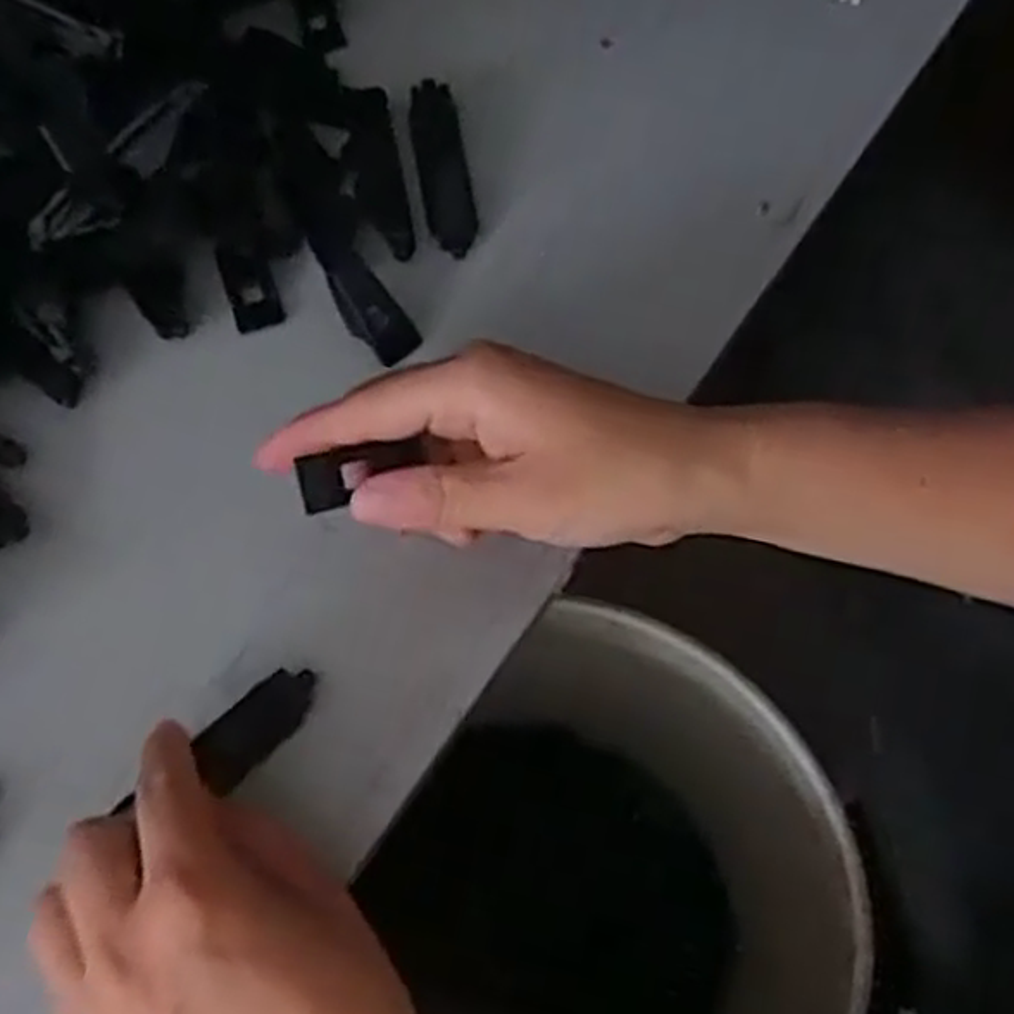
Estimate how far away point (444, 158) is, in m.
0.43
